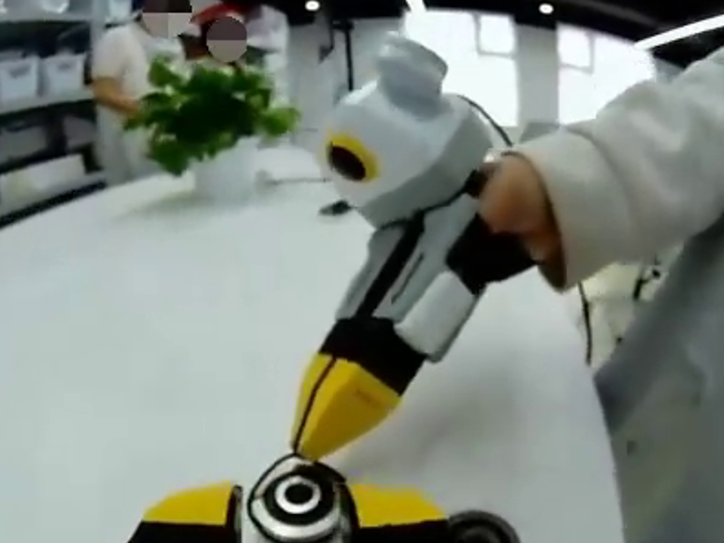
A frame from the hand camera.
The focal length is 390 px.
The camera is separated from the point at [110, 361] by 10 inches.
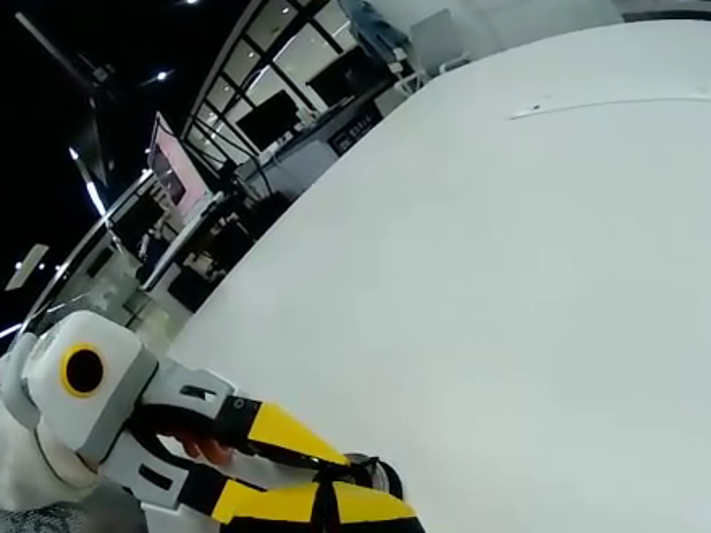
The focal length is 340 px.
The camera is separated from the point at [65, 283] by 159 inches.
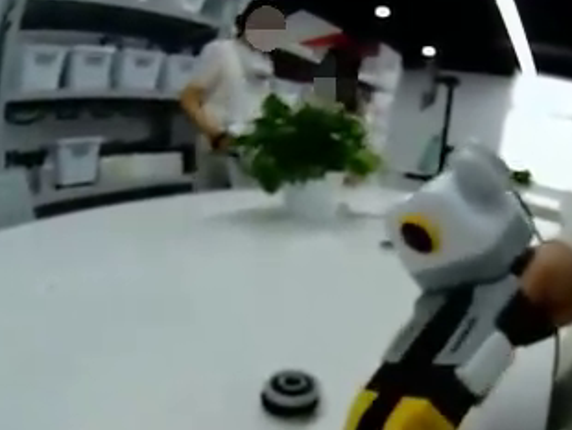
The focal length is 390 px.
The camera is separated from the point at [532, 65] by 160 inches.
